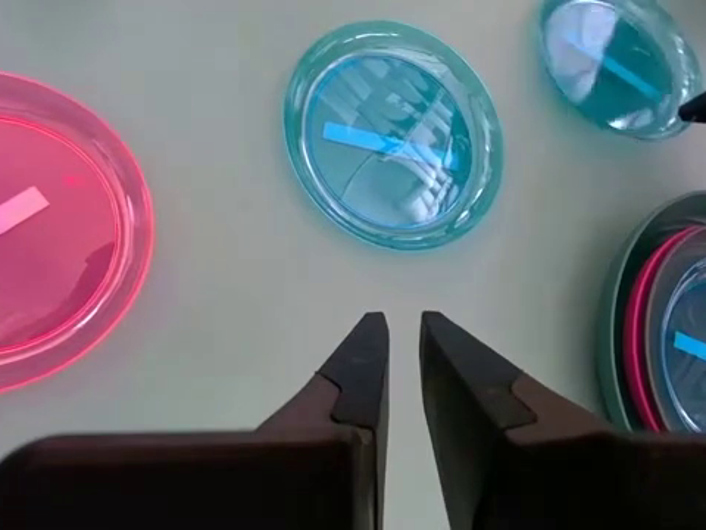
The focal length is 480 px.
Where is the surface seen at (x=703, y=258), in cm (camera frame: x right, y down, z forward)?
(27.2, -0.5, 36.6)

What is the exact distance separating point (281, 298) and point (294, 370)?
0.145ft

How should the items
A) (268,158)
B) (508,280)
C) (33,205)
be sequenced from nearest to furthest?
1. (33,205)
2. (268,158)
3. (508,280)

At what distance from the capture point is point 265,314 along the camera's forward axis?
288 mm

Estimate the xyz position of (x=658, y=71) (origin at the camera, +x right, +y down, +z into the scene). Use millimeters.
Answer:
(282, -179, 437)

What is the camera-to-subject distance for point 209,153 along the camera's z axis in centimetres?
29.3

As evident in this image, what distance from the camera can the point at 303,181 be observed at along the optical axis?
0.309 metres

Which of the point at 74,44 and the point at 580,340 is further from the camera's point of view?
the point at 580,340

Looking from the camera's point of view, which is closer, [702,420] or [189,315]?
[189,315]

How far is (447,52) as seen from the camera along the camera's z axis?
358 millimetres

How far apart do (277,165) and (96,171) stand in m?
0.104

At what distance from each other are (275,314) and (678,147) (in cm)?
39.4

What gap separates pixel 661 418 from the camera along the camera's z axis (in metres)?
0.322

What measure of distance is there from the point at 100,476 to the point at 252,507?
0.037 feet

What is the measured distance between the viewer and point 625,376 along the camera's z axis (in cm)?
33.5

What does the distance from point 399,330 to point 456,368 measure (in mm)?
238

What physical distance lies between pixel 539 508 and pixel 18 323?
10.79 inches

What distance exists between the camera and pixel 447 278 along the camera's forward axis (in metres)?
0.331

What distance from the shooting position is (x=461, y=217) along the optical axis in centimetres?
34.1

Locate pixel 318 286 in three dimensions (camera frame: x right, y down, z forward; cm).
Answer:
(-2.2, 1.3, 30.1)

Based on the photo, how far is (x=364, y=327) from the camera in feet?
0.309

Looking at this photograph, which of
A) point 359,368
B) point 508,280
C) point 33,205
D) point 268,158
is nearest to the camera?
point 359,368

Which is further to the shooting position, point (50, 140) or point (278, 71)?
point (278, 71)
